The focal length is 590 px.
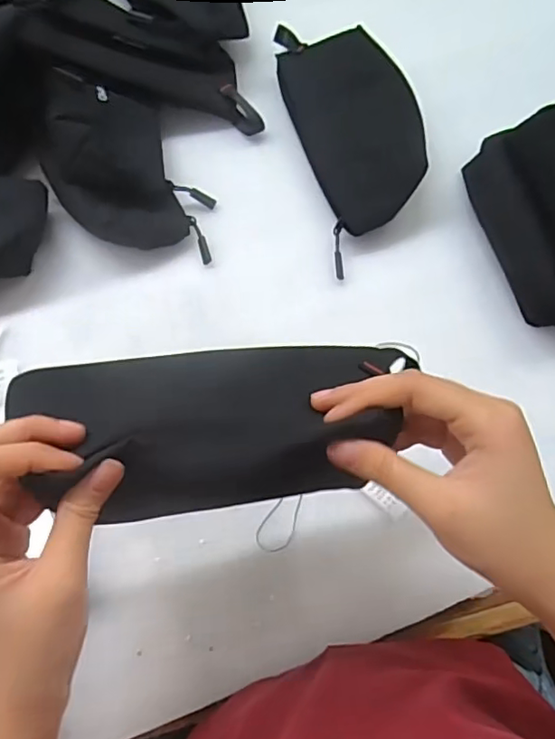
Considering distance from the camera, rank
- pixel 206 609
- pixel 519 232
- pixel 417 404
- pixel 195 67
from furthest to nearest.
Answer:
pixel 195 67 → pixel 519 232 → pixel 206 609 → pixel 417 404

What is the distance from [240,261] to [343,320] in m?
0.102

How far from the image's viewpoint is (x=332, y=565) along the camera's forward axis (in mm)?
445

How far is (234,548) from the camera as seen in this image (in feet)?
1.424

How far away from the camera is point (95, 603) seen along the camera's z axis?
0.427 meters

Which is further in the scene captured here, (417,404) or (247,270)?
(247,270)

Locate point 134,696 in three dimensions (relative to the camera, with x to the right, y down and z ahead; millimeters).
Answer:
(-100, 227, 408)

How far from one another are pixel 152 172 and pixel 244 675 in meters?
0.396

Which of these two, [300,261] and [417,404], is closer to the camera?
[417,404]

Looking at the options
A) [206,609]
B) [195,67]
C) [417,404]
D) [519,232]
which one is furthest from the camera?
[195,67]

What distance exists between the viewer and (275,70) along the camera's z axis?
0.545m

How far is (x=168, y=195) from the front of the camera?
497 millimetres

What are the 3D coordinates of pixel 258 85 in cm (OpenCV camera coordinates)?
(-1.7, -26.5, 54.7)

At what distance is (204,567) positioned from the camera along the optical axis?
1.412 ft

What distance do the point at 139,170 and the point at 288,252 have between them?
0.141 metres

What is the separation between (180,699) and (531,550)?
0.276 meters

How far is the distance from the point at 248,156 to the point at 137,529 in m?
0.335

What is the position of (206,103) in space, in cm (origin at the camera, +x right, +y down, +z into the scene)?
(-6.4, -24.0, 52.8)

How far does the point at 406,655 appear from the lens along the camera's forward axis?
1.178 ft

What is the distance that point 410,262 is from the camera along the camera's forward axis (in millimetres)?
495

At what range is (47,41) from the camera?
1.541 feet

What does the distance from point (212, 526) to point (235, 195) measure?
284mm
